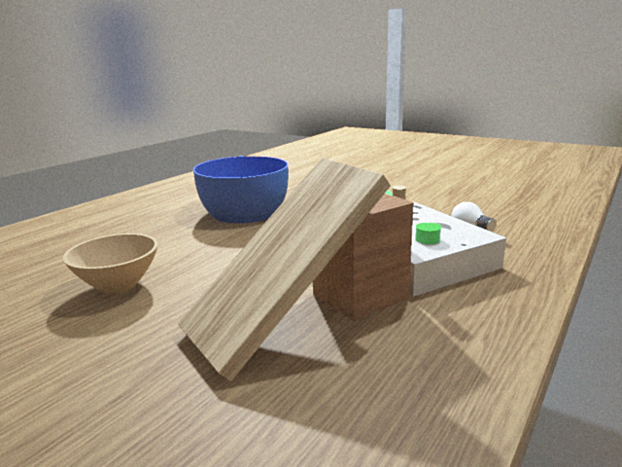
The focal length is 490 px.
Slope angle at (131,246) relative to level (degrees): 61
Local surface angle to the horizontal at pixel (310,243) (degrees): 38
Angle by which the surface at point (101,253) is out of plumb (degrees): 31
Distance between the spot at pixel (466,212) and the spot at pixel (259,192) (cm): 25
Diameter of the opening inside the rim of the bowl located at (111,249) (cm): 8
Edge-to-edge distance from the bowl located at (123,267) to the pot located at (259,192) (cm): 14
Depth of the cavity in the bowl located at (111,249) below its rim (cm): 4
